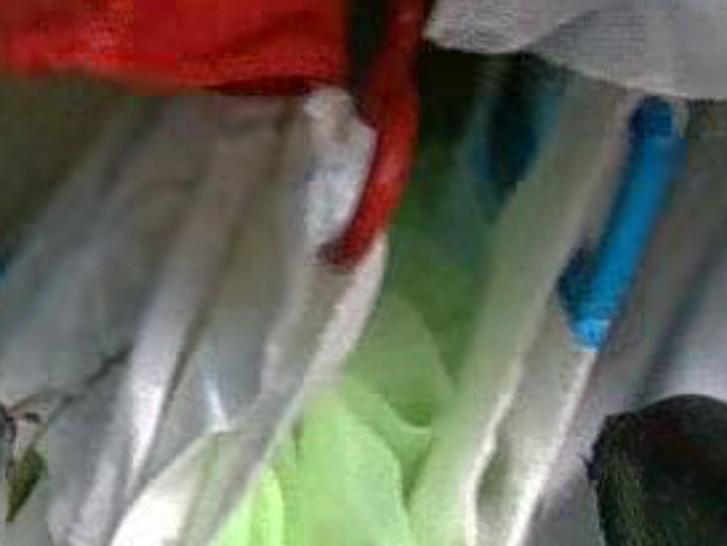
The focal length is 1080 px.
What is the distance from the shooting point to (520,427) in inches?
9.72

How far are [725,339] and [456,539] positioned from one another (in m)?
0.082

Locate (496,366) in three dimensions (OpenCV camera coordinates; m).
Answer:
(0.029, 0.022, 0.251)

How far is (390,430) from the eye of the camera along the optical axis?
0.854 ft

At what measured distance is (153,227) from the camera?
29.7cm

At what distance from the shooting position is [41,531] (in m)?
0.331

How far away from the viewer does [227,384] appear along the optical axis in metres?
0.253

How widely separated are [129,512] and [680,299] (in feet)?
0.501

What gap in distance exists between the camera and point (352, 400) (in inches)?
9.85

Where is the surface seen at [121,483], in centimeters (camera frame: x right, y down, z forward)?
(-6.6, 5.7, 28.7)

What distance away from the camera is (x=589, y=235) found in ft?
0.816

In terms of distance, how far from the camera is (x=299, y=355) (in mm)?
236

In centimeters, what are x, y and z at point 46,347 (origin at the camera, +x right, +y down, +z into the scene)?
(-9.7, 2.3, 32.1)

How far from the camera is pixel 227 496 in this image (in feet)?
0.809
